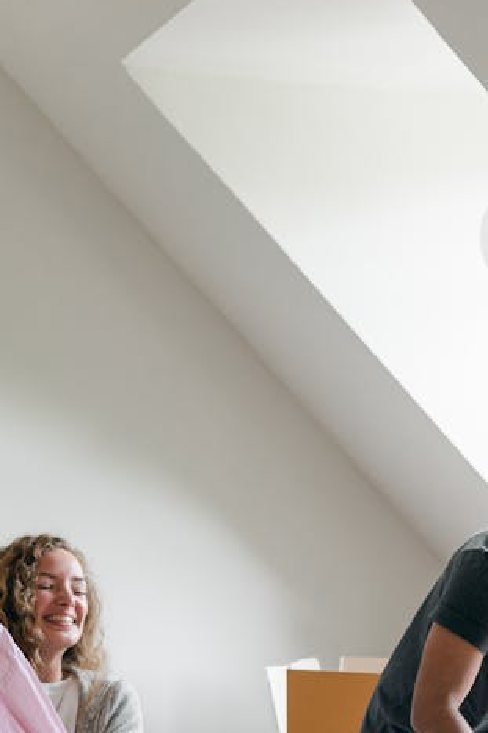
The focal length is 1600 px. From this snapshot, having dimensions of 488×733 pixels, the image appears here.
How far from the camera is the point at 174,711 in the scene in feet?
13.6

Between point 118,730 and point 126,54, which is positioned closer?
point 118,730

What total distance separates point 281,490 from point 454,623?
72.5 inches

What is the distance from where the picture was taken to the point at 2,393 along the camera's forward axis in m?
4.08

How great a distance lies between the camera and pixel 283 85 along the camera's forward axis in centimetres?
368

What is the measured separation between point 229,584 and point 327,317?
2.94 feet

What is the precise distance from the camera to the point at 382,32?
3.37 m

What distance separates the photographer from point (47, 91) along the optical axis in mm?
4066

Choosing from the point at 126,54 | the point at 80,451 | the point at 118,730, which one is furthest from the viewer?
the point at 80,451

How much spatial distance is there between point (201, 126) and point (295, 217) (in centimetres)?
29

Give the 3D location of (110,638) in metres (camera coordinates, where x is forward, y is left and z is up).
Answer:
(4.09, 0.35, -0.70)

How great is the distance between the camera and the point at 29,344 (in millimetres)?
4120

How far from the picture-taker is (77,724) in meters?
2.71

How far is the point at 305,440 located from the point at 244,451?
7.1 inches

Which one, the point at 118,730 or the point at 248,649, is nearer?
the point at 118,730

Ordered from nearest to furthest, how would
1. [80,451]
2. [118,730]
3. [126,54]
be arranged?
[118,730]
[126,54]
[80,451]

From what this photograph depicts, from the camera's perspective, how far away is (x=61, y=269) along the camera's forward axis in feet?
13.7

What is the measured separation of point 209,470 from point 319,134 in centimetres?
101

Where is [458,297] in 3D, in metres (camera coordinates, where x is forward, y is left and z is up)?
(3.76, -0.50, 0.16)

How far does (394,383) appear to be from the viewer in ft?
12.2

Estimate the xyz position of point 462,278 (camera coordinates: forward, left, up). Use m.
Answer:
(3.77, -0.51, 0.20)

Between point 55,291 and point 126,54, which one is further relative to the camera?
point 55,291

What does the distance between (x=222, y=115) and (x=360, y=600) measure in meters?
1.46
